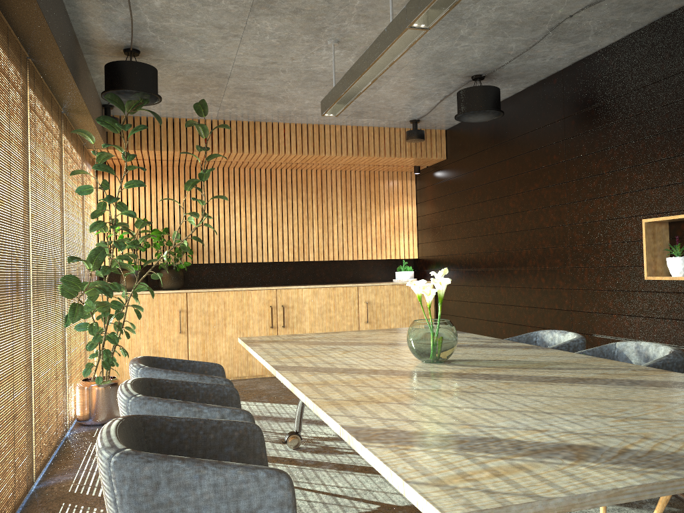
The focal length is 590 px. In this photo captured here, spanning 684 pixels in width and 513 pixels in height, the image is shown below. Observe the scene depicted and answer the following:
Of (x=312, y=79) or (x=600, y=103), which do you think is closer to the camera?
(x=600, y=103)

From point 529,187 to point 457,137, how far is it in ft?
6.30

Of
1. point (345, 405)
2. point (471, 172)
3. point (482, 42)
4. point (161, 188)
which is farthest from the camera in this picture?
point (161, 188)

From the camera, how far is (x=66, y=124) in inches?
231

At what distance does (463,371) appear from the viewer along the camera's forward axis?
3108 millimetres

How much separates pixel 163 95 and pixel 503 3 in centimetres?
384

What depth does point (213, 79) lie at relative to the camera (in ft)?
20.1

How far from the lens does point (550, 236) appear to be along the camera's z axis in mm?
6363

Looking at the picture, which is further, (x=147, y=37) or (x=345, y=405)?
(x=147, y=37)

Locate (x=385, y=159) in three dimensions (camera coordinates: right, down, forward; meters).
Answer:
(0.62, -1.40, 8.59)

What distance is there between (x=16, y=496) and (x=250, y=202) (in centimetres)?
580

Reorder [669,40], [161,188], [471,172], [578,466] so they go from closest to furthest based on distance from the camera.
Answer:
[578,466] → [669,40] → [471,172] → [161,188]

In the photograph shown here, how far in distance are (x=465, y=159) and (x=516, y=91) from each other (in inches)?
56.8

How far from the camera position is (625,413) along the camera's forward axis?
214 centimetres

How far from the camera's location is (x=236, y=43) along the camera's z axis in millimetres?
5194

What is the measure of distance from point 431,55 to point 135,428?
4511 millimetres

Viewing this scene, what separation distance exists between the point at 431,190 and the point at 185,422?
7.27 metres

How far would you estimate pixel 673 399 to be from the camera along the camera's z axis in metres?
2.33

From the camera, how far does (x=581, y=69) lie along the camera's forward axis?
19.2ft

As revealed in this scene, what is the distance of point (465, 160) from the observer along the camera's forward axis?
320 inches

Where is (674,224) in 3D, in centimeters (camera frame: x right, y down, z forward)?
(270, -26, 481)

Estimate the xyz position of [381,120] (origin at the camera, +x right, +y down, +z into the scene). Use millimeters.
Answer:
(539, -1843, 8032)

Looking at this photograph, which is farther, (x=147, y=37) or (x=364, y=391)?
(x=147, y=37)
